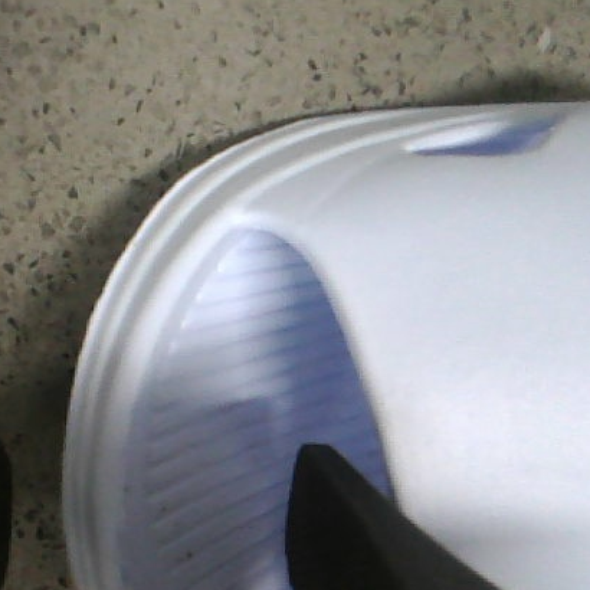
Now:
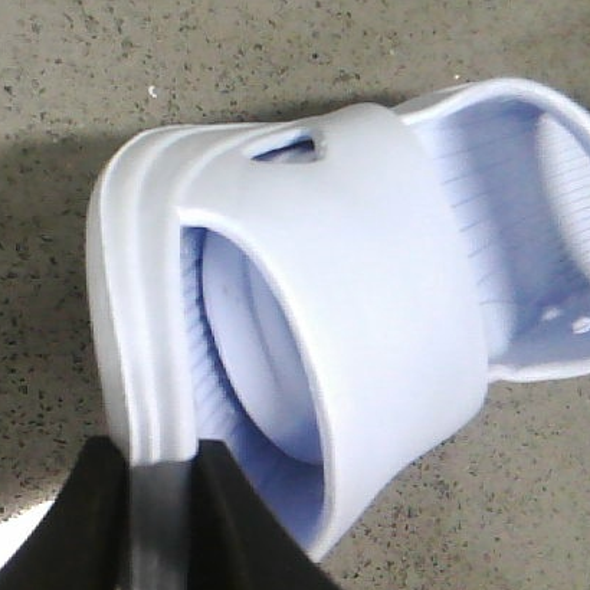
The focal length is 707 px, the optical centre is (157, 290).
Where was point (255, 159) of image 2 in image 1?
moved
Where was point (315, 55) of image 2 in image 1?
out of view
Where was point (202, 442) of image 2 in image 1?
moved
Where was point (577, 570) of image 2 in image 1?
out of view
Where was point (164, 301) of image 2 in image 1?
moved
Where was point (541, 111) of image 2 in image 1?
out of view
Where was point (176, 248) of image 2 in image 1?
moved
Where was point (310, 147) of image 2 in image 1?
moved
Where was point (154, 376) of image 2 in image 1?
moved
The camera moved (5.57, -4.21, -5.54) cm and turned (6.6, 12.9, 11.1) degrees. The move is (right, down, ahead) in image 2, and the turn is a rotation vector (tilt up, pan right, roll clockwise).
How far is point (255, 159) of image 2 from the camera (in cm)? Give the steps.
Same point in image 1: it moved, so can't triangulate
Depth ≈ 15.5 cm
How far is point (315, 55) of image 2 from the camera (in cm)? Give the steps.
Same point in image 1: out of view, so can't triangulate
Depth ≈ 30.7 cm
